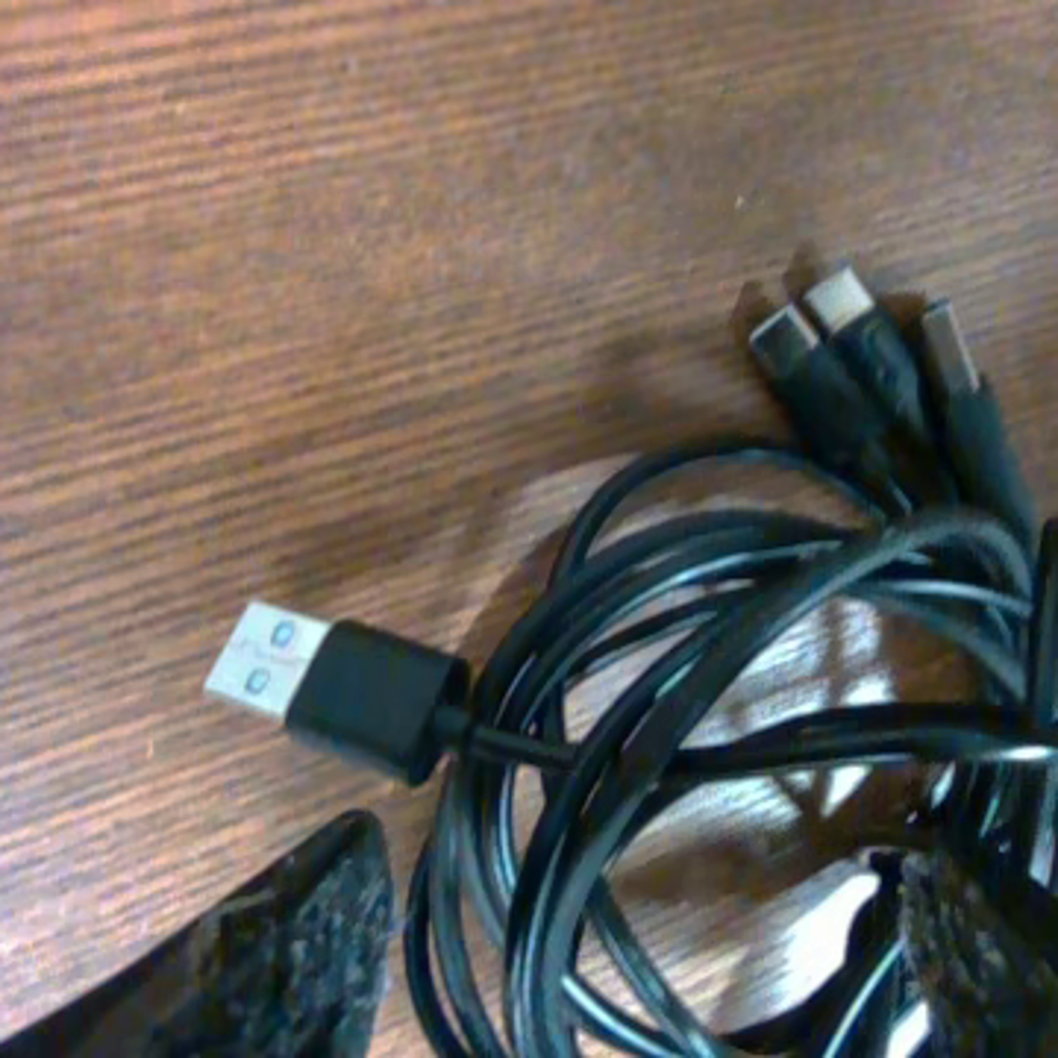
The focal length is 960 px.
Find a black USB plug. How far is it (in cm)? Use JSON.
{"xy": [354, 686], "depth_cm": 11.2}
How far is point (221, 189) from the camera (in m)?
0.111
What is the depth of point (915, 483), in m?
0.146
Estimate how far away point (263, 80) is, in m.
0.111
